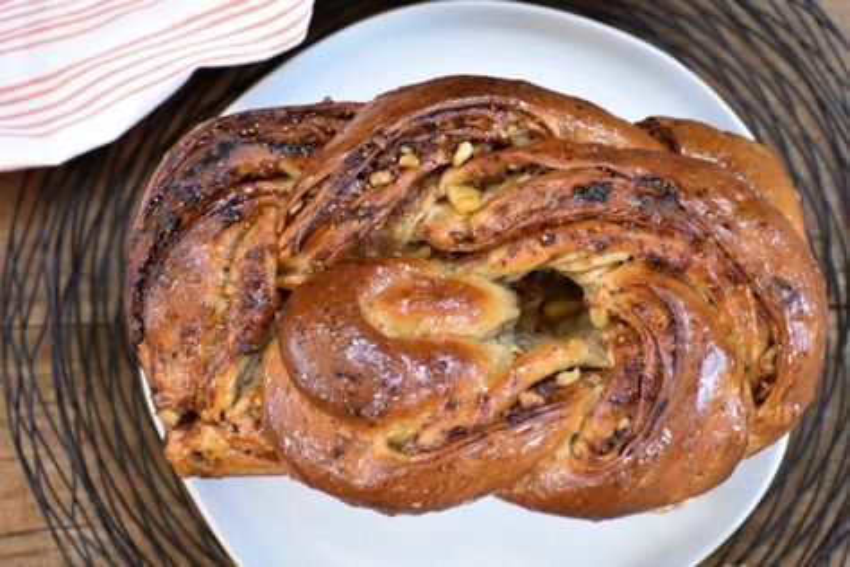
* **depth to the point at [479, 433]:** 55.8 cm
* **depth to the braided babka loaf:** 56.4 cm
* **depth to the point at [354, 309]:** 55.8 cm
